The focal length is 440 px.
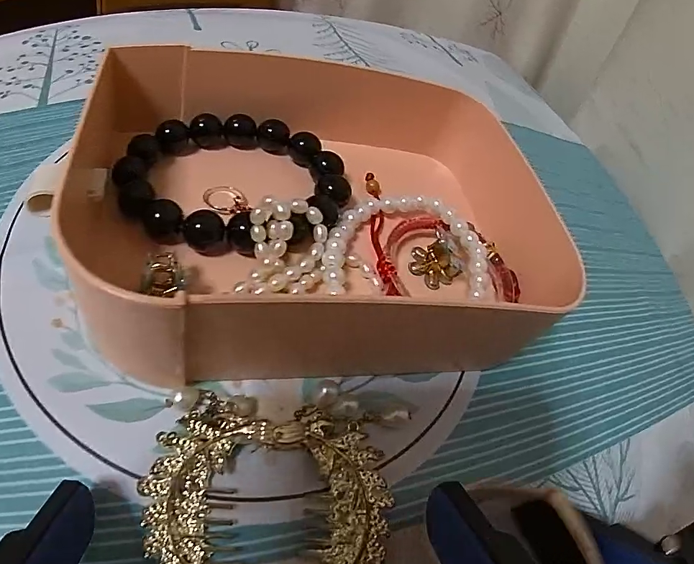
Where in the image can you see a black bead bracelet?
[229, 131]

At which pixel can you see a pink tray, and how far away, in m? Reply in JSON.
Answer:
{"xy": [330, 339], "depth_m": 0.118}

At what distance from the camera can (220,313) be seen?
3.75 inches

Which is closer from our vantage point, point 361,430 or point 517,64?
point 361,430

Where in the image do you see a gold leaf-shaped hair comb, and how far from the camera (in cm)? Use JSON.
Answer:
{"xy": [265, 512], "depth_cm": 11.1}

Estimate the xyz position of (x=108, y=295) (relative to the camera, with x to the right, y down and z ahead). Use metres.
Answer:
(-0.051, 0.001, 0.085)

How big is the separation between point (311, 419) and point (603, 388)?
0.151 m

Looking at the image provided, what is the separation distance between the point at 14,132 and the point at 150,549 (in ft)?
0.675

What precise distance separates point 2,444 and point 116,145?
0.126 m

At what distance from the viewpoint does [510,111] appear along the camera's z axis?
0.331m

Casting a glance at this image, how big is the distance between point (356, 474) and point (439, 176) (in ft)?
0.533

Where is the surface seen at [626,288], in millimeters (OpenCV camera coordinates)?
(183, -5, 246)

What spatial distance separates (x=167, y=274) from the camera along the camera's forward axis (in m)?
0.134

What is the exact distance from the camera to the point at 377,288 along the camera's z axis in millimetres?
165

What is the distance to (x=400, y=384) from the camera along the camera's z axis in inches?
5.92

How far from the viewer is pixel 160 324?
0.093 meters

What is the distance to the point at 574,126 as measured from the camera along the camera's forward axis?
1.225ft

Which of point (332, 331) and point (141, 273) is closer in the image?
point (332, 331)

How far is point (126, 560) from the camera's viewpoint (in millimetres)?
90

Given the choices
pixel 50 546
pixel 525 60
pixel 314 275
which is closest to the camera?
pixel 50 546
